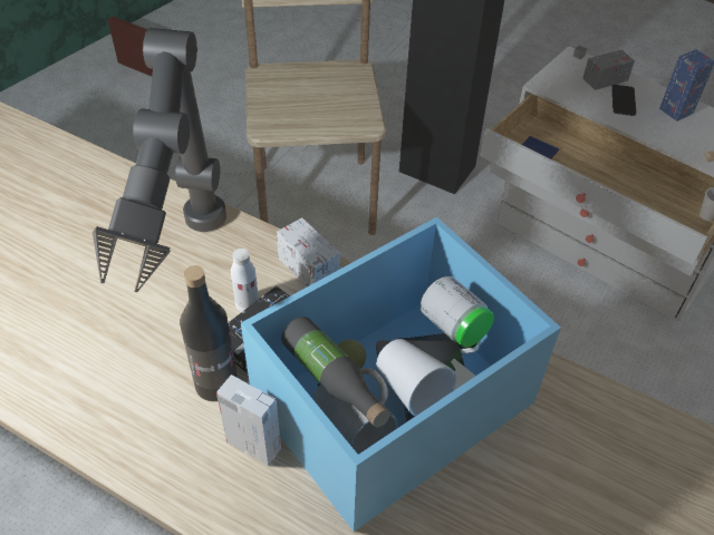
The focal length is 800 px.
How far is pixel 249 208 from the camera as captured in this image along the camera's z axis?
2.94 metres

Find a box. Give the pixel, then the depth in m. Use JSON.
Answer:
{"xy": [307, 252], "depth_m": 1.530}

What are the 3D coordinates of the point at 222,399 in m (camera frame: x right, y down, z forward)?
(-0.208, 0.204, 1.237)

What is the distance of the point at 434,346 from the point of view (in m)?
1.32

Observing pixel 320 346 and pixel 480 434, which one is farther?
pixel 480 434

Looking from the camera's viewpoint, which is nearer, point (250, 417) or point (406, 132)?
point (250, 417)

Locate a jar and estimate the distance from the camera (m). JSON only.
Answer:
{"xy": [456, 311], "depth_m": 1.293}

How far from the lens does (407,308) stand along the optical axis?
152.8 cm

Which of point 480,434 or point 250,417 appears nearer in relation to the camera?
point 250,417

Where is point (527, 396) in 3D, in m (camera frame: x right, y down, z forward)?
(0.291, 0.221, 1.364)

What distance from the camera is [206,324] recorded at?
1.25 metres

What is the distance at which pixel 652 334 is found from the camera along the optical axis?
2591mm

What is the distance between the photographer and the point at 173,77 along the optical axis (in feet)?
4.30

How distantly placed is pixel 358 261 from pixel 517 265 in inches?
61.03

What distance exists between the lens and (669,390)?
2.45 metres

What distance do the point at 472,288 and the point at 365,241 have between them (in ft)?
4.81

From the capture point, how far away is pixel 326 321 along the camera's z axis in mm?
1373

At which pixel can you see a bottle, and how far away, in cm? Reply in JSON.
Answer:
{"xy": [243, 280], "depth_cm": 146.0}

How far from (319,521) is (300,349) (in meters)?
0.28

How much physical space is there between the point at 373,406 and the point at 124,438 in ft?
1.55
